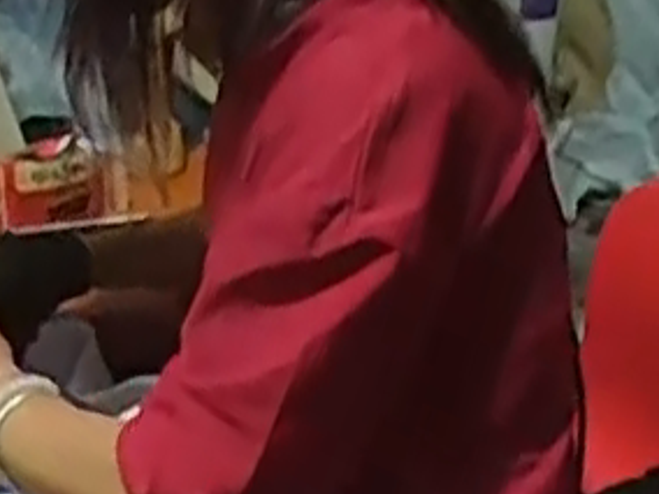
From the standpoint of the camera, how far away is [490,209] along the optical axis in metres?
0.860

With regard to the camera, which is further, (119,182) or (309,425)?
(119,182)

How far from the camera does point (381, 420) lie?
2.501 ft

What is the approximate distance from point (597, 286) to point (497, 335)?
491 millimetres

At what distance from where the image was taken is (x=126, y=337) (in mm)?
1031

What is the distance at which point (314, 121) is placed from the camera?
30.12 inches

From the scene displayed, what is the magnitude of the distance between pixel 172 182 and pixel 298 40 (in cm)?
60.9

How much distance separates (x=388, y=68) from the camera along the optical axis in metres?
0.734

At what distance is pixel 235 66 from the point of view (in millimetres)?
789

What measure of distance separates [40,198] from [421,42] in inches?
23.68

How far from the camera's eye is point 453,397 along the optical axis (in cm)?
75.8

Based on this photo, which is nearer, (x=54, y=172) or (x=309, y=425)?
(x=309, y=425)

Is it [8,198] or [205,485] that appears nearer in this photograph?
[205,485]

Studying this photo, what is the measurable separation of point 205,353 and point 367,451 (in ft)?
0.422

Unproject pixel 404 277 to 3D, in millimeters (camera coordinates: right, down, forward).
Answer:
(39, 16, 695)

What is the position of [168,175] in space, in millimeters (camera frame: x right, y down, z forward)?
(-164, -73, 1347)

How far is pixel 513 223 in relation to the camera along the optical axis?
34.36 inches

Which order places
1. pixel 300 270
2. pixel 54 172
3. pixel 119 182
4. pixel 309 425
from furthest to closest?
pixel 119 182
pixel 54 172
pixel 309 425
pixel 300 270

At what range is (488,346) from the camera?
74.0 cm

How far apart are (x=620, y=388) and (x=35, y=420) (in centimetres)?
74.6

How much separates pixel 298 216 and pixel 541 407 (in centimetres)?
25.0

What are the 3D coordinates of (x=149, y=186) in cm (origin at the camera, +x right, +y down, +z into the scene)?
(-18.4, -6.2, 136.2)

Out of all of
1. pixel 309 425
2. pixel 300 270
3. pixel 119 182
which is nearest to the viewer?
pixel 300 270
